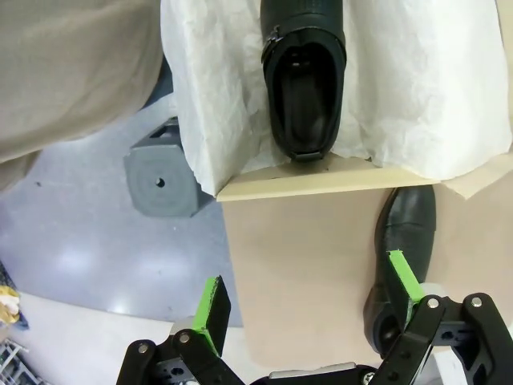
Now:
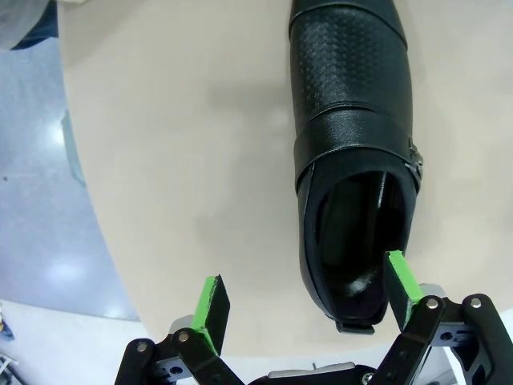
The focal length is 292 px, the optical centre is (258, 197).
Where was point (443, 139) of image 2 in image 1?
[442, 265]
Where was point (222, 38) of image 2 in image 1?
[341, 216]
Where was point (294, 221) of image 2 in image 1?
[358, 302]
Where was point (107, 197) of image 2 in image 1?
[248, 285]
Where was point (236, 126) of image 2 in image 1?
[339, 260]
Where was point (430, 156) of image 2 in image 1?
[433, 273]
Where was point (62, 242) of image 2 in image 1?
[96, 248]
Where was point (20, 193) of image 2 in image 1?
[55, 199]
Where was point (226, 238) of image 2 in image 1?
[319, 309]
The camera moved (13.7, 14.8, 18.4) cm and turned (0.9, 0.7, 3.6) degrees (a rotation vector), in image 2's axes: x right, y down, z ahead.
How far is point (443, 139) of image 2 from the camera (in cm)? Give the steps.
In image 1: (442, 265)
Lens distortion: too large to triangulate
Estimated depth ≈ 21.6 cm
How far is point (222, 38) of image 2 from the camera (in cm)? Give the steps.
In image 1: (341, 216)
Lens distortion: too large to triangulate
Estimated depth ≈ 20.2 cm
